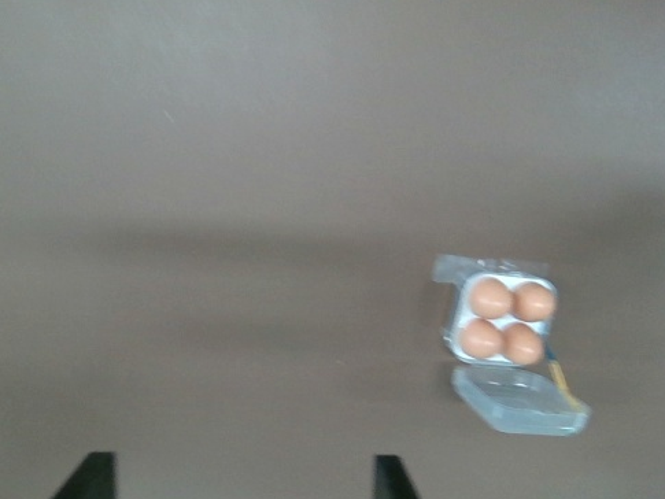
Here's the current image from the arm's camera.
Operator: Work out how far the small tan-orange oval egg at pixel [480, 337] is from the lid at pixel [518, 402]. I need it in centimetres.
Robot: 7.1 cm
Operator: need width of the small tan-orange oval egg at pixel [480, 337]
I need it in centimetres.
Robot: 4.5 cm
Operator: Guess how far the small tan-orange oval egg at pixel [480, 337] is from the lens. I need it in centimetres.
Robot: 54.1 cm
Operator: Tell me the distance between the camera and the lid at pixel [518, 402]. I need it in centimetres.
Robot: 51.1 cm
